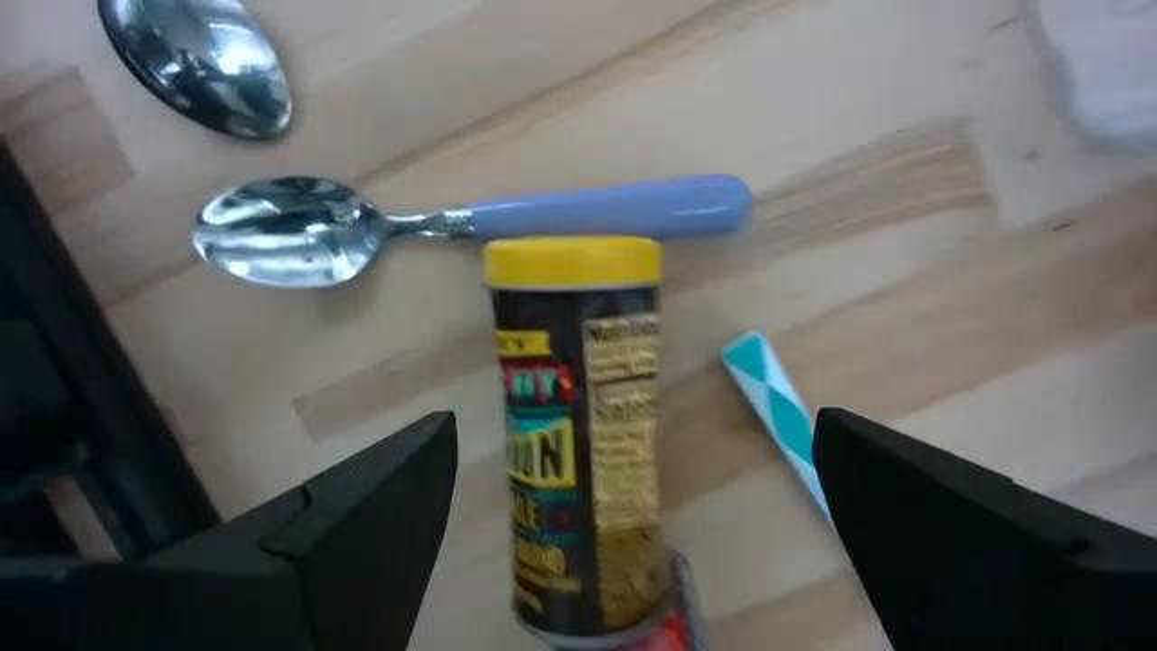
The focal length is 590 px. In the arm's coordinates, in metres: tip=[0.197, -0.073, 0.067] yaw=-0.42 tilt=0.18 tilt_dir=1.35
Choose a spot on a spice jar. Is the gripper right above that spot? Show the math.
Spice jar: at (577, 434)
Going straight down, the gripper lands at: (629, 376)
Gap right in the picture ≈ -0.013 m
Gap up in the picture ≈ -0.013 m
Picture right, in the arm's axes = (cos(yaw), sin(yaw)) = (cos(-0.42), sin(-0.42)) = (0.913, -0.408)
Picture up, in the arm's axes = (-sin(yaw), cos(yaw)) = (0.408, 0.913)
Move = gap right · picture right + gap up · picture up = -0.013 · (0.913, -0.408) + (-0.013) · (0.408, 0.913) = (-0.017, -0.007) m
Goal = tip + move = (0.197, -0.073) + (-0.017, -0.007) = (0.180, -0.080) m
Distance to move = √((-0.017)² + (-0.007)²) = 0.018 m
Lined up (within 0.02 m)? 0.018 < 0.02, so yes
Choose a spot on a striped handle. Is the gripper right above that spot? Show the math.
Striped handle: at (769, 391)
Going straight down, the gripper lands at: (629, 376)
Gap right in the picture ≈ 0.046 m
Gap up in the picture ≈ -0.013 m
Picture right, in the arm's axes = (cos(yaw), sin(yaw)) = (cos(-0.42), sin(-0.42)) = (0.913, -0.408)
Picture up, in the arm's axes = (-sin(yaw), cos(yaw)) = (0.408, 0.913)
Move = gap right · picture right + gap up · picture up = 0.046 · (0.913, -0.408) + (-0.013) · (0.408, 0.913) = (0.037, -0.031) m
Goal = tip + move = (0.197, -0.073) + (0.037, -0.031) = (0.234, -0.104) m
Distance to move = √(0.037² + (-0.031)²) = 0.048 m
Lined up (within 0.02 m)? 0.048 ≥ 0.02, so no
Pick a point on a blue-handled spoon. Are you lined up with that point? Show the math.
Blue-handled spoon: at (469, 216)
Going straight down, the gripper lands at: (629, 376)
Gap right in the picture ≈ -0.050 m
Gap up in the picture ≈ 0.042 m
Picture right, in the arm's axes = (cos(yaw), sin(yaw)) = (cos(-0.42), sin(-0.42)) = (0.913, -0.408)
Picture up, in the arm's axes = (-sin(yaw), cos(yaw)) = (0.408, 0.913)
Move = gap right · picture right + gap up · picture up = -0.050 · (0.913, -0.408) + 0.042 · (0.408, 0.913) = (-0.029, 0.059) m
Goal = tip + move = (0.197, -0.073) + (-0.029, 0.059) = (0.168, -0.014) m
Distance to move = √((-0.029)² + 0.059²) = 0.066 m
Lined up (within 0.02 m)? 0.066 ≥ 0.02, so no
